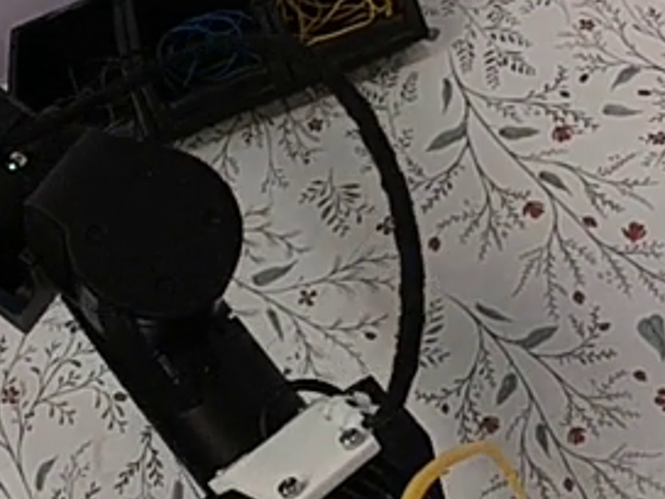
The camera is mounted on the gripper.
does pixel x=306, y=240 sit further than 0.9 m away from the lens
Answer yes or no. no
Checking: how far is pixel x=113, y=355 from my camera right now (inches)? 12.7 in
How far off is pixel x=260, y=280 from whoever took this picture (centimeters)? 60.7 cm
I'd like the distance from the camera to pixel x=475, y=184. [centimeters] 60.9 cm
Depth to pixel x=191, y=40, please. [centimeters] 76.0 cm
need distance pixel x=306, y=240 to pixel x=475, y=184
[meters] 0.131 m
